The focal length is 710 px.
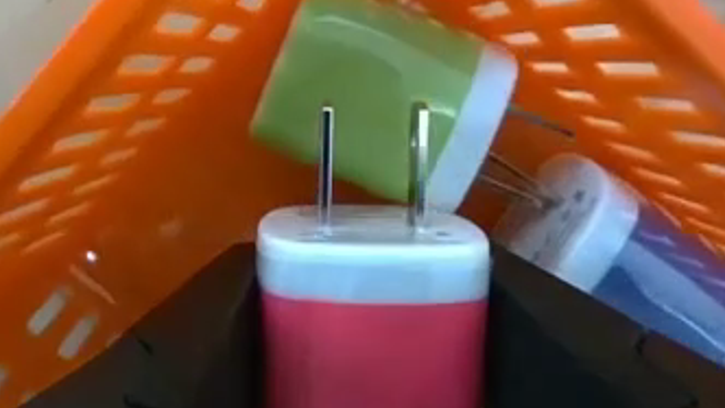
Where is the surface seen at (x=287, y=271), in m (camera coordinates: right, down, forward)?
(-0.009, 0.008, 0.082)

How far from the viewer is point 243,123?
132 millimetres

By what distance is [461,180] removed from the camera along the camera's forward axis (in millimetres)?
109

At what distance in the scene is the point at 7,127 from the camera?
0.245ft

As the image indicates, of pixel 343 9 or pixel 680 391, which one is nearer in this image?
pixel 680 391

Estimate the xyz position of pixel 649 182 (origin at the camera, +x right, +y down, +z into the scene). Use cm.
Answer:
(5.0, -0.4, 12.8)

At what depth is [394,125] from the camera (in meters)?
0.108

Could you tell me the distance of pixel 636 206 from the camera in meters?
0.113

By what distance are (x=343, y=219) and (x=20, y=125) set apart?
0.135 ft

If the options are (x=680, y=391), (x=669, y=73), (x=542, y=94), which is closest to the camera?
(x=680, y=391)

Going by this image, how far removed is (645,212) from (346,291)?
2.22 inches

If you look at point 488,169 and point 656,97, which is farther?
point 488,169

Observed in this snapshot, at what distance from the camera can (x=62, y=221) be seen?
0.121 meters

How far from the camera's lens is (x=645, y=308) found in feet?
0.374

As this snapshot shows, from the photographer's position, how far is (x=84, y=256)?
13.8cm

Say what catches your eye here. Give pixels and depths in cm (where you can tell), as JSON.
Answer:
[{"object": "green plug", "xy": [374, 97], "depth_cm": 10.7}, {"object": "orange tray", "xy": [125, 116]}, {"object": "white cap", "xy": [374, 267], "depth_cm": 8.1}]

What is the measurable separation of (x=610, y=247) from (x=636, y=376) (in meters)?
0.046

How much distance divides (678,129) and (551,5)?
1.00 inches
